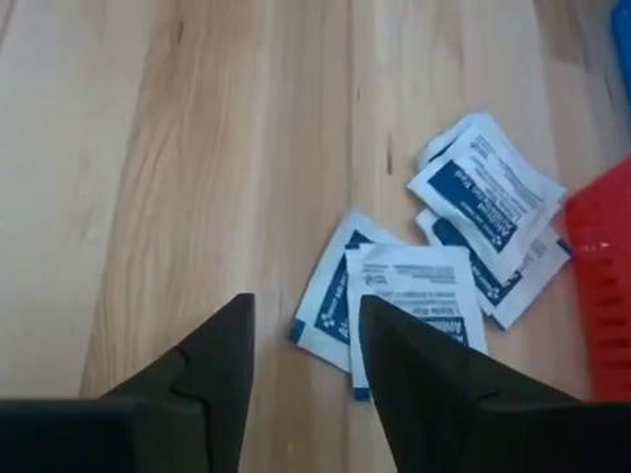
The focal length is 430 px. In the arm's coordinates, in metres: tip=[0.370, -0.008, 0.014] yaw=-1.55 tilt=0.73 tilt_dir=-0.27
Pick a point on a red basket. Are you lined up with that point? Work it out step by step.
Red basket: at (627, 210)
Spot straight below the gripper: (280, 323)
Gap right in the image ≈ 0.117 m
Gap up in the image ≈ 0.040 m
Image right, in the arm's axes = (cos(yaw), sin(yaw)) = (cos(-1.55), sin(-1.55)) = (0.021, -1.000)
Image up, in the arm's axes = (-sin(yaw), cos(yaw)) = (1.000, 0.021)
Move = gap right × image right + gap up × image up = 0.117 × (0.021, -1.000) + 0.040 × (1.000, 0.021) = (0.042, -0.116) m
Target = tip + move = (0.370, -0.008) + (0.042, -0.116) = (0.412, -0.124) m
Distance to move = √(0.042² + (-0.116)²) = 0.123 m
Lined up (within 0.02 m)? 0.123 ≥ 0.02, so no
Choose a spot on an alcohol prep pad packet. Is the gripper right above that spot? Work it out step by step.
Alcohol prep pad packet: at (321, 321)
Spot straight below the gripper: (280, 323)
Gap right in the image ≈ 0.013 m
Gap up in the image ≈ 0.001 m
Image right, in the arm's axes = (cos(yaw), sin(yaw)) = (cos(-1.55), sin(-1.55)) = (0.021, -1.000)
Image up, in the arm's axes = (-sin(yaw), cos(yaw)) = (1.000, 0.021)
Move = gap right × image right + gap up × image up = 0.013 × (0.021, -1.000) + 0.001 × (1.000, 0.021) = (0.001, -0.013) m
Target = tip + move = (0.370, -0.008) + (0.001, -0.013) = (0.371, -0.021) m
Distance to move = √(0.001² + (-0.013)²) = 0.013 m
Lined up (within 0.02 m)? 0.013 < 0.02, so yes
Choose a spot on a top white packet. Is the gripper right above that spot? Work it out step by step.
Top white packet: at (481, 188)
Spot straight below the gripper: (280, 323)
Gap right in the image ≈ 0.082 m
Gap up in the image ≈ 0.055 m
Image right, in the arm's axes = (cos(yaw), sin(yaw)) = (cos(-1.55), sin(-1.55)) = (0.021, -1.000)
Image up, in the arm's axes = (-sin(yaw), cos(yaw)) = (1.000, 0.021)
Move = gap right × image right + gap up × image up = 0.082 × (0.021, -1.000) + 0.055 × (1.000, 0.021) = (0.057, -0.081) m
Target = tip + move = (0.370, -0.008) + (0.057, -0.081) = (0.427, -0.089) m
Distance to move = √(0.057² + (-0.081)²) = 0.099 m
Lined up (within 0.02 m)? 0.099 ≥ 0.02, so no
